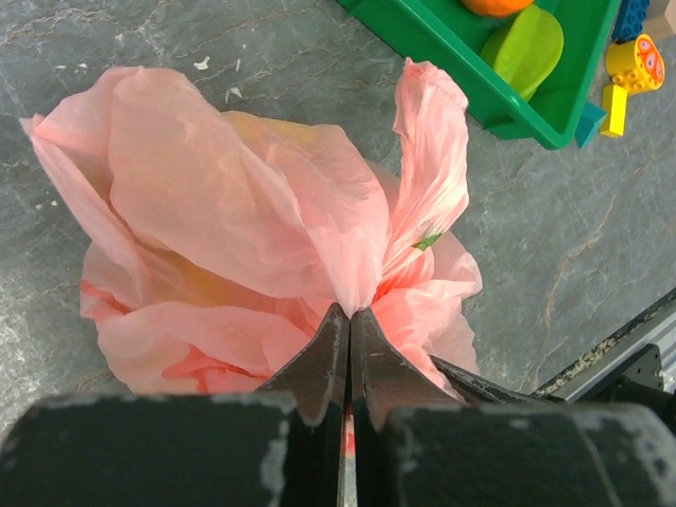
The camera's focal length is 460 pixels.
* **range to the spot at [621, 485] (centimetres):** 2.9
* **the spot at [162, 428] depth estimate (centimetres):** 3.2
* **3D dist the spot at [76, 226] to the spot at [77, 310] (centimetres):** 4.7
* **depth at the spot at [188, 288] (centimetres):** 21.5
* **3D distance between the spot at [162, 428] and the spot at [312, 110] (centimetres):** 31.0
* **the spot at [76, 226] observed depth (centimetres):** 25.9
